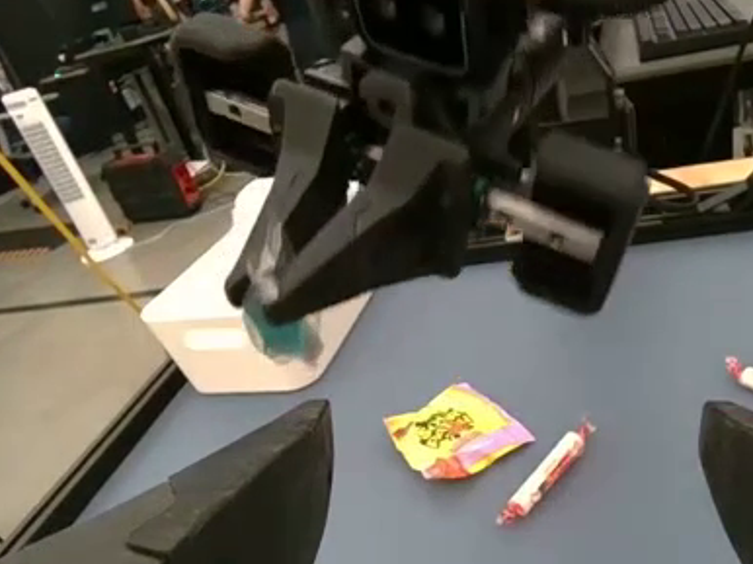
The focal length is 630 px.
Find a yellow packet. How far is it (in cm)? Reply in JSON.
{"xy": [457, 434], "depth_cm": 41.1}
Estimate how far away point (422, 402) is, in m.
0.462
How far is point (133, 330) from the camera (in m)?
2.744
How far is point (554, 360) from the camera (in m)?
0.470
